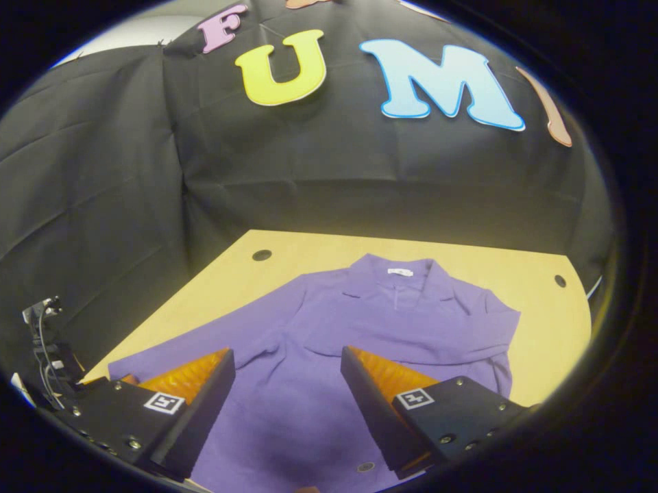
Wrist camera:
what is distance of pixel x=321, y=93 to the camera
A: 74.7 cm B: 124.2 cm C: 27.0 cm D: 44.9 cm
D
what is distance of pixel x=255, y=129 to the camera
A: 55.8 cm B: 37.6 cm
A
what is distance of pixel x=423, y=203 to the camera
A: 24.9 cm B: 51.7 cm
B
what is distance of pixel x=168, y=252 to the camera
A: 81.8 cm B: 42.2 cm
A
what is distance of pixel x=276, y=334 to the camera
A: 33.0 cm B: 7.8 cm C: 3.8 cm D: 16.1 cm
A
